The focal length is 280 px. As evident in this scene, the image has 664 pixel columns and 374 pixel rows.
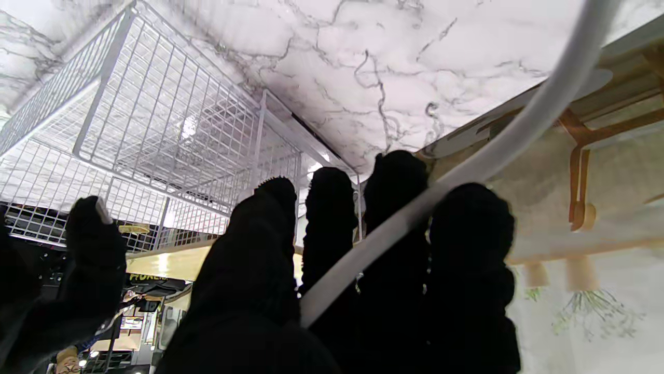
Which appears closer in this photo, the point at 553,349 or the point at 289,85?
the point at 289,85

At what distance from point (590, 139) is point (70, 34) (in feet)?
2.365

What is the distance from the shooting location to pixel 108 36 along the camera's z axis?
224mm

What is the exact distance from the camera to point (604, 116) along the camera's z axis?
1.531 ft

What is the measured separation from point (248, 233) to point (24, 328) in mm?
109

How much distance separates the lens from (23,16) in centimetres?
25.2

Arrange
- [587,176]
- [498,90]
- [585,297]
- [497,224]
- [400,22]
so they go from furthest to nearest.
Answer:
[587,176] > [585,297] > [498,90] > [400,22] > [497,224]

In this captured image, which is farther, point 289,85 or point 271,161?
point 271,161

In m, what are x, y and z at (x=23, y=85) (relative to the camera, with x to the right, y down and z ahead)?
(-0.364, -0.135, 0.333)

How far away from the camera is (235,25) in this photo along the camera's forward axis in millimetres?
260

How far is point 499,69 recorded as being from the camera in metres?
0.302

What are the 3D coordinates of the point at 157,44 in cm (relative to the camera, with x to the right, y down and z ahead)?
(-15.4, -14.1, 25.8)

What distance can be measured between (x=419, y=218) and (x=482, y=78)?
0.979 ft

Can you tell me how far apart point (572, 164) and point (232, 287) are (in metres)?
0.606

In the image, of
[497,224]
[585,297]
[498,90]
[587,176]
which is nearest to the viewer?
[497,224]

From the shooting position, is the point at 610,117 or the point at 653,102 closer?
the point at 653,102

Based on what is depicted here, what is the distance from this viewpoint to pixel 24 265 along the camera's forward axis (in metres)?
0.100

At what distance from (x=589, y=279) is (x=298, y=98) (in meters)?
0.473

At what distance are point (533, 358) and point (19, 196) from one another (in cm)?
108.7

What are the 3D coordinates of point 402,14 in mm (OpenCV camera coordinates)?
(68, -162, 250)

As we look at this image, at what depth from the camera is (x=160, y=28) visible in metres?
0.242

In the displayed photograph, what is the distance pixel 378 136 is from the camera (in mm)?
418

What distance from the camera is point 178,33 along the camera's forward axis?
0.264 m
